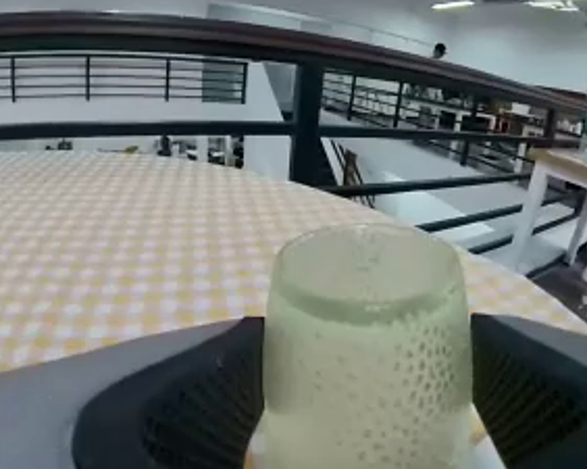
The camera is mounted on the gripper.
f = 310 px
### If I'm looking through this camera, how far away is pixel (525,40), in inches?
166

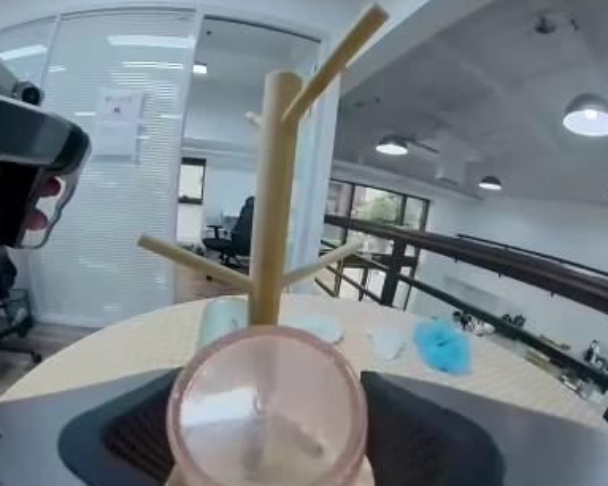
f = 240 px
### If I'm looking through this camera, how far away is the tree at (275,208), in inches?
5

